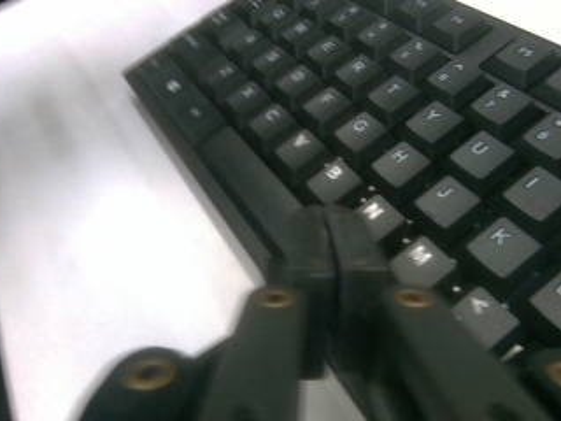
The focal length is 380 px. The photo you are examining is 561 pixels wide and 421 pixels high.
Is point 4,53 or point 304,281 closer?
point 304,281

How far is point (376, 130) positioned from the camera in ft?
0.422

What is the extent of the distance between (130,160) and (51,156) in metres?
0.049

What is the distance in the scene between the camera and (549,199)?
10.1cm

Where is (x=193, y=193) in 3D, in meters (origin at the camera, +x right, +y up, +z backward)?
(-0.036, 0.007, -0.157)

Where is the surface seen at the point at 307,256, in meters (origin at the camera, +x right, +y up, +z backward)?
(0.006, -0.010, -0.078)

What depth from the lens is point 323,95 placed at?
0.144 metres

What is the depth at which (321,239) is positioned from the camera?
0.085 meters

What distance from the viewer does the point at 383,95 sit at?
0.135 m

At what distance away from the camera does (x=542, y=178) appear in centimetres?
10.5

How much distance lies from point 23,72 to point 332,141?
8.56 inches

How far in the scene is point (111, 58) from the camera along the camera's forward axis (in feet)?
0.737

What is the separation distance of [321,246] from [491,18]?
12.5cm

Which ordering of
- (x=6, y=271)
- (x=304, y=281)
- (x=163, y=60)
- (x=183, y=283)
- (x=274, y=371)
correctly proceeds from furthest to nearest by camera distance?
(x=163, y=60)
(x=6, y=271)
(x=183, y=283)
(x=304, y=281)
(x=274, y=371)

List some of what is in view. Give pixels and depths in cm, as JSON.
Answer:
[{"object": "keyboard", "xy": [460, 132], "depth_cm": 12.2}]

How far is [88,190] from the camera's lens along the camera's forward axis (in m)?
0.175

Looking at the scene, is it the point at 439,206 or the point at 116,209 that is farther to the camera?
the point at 116,209

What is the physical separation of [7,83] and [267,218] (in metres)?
0.217
